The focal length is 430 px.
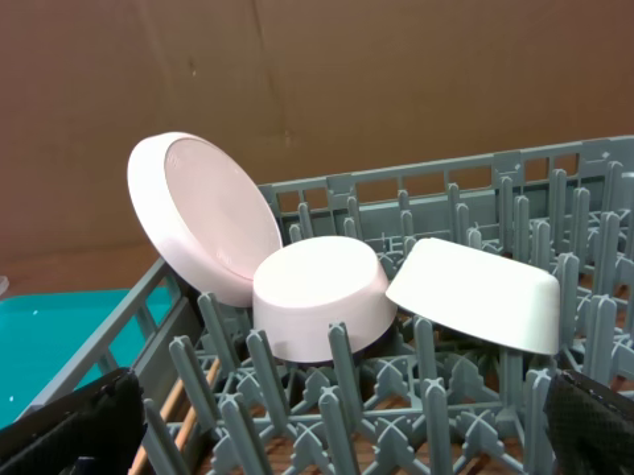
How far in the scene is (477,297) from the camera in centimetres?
24.7

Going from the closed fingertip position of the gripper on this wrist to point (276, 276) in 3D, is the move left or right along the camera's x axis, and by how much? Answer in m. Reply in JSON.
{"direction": "left", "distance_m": 0.036}

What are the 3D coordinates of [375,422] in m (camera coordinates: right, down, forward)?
(0.040, 0.125, 0.285)

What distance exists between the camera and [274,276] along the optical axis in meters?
0.334

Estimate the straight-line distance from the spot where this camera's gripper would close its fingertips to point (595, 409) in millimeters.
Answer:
49

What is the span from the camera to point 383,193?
53.4 centimetres

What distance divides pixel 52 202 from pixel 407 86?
0.570 metres

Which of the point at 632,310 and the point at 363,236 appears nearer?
the point at 632,310

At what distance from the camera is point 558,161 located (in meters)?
0.483

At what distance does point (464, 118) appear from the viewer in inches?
21.85

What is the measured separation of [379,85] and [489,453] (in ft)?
1.458

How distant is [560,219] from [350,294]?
0.299m

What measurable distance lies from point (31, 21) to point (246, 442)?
2.015ft

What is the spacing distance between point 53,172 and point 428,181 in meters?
0.557

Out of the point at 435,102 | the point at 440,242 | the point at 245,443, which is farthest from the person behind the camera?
the point at 435,102

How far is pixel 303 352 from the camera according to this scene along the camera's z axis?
0.304 metres

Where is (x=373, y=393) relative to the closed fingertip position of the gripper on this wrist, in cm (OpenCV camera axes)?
(3.7, 8.3, 22.6)

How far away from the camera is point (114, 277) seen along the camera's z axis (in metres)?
0.615

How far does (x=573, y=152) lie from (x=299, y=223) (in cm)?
33.0

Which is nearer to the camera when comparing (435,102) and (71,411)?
(71,411)

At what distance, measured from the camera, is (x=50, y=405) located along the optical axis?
0.246 feet

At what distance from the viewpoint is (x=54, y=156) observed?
65.8cm

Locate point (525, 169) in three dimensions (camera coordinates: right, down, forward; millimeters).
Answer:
(238, -78, 473)

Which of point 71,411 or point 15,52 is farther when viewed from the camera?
point 15,52

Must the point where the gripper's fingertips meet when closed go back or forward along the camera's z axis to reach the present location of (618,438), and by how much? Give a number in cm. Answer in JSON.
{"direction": "back", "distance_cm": 2.6}

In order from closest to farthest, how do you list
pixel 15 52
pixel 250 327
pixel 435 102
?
pixel 250 327
pixel 435 102
pixel 15 52

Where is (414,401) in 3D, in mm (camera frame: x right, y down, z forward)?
(69, 116, 297)
